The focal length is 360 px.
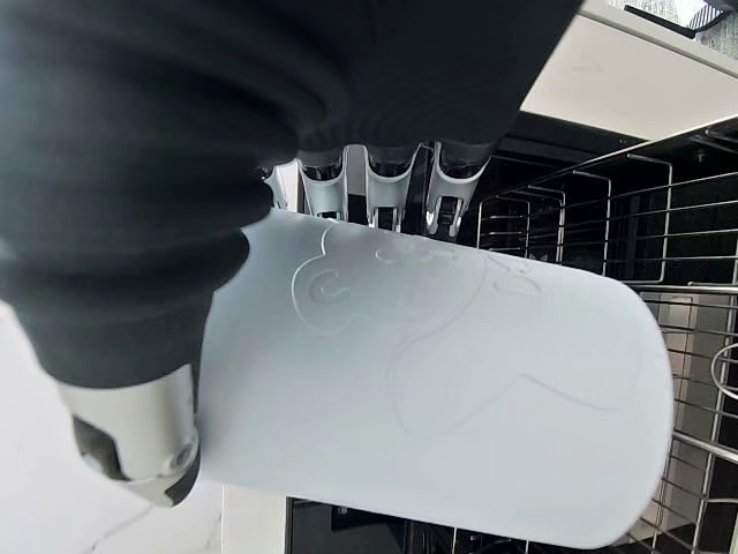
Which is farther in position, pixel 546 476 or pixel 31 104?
pixel 546 476

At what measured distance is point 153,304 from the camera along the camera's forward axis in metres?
0.055

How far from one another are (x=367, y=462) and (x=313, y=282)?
0.049m

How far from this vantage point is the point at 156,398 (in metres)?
0.070

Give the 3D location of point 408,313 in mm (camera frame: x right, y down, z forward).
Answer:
(16, 5, 100)

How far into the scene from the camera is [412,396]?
96 millimetres

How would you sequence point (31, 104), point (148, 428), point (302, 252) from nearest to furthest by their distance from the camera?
point (31, 104) < point (148, 428) < point (302, 252)

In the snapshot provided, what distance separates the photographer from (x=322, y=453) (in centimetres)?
9.5

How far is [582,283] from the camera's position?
106 mm

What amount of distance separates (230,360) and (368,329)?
3.7cm

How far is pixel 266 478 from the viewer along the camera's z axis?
96 millimetres

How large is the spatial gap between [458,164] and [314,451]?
0.088 meters

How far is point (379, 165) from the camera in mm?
112

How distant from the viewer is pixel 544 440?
0.096m

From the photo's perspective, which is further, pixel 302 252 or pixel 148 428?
pixel 302 252

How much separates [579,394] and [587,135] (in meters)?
0.341

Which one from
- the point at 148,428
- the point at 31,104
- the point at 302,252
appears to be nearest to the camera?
the point at 31,104

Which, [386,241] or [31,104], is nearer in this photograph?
[31,104]

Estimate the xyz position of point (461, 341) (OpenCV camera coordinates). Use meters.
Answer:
(0.030, 0.012, 0.099)

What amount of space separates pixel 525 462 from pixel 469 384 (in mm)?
24

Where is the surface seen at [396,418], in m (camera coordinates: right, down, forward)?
(0.012, 0.032, 0.096)

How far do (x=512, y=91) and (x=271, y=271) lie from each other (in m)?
0.068

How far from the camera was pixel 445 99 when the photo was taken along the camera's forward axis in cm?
6.4
